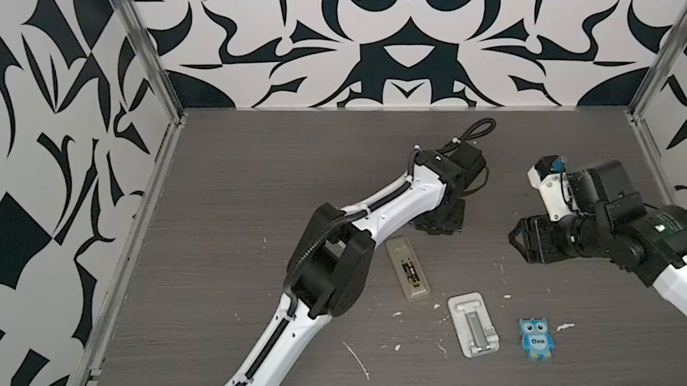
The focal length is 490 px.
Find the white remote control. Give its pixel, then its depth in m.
(414, 282), 0.919 m
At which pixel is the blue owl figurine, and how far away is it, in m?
(536, 340), 0.849 m
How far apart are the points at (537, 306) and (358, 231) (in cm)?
46.0
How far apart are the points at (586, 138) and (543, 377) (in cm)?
62.4
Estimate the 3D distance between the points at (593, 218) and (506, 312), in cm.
35.1
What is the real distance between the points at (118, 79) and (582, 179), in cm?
93.6
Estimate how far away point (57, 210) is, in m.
0.859
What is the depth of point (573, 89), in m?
1.229
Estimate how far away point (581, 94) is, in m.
1.251
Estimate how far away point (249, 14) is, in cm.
106.7
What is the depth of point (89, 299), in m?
0.928
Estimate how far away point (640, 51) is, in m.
1.147
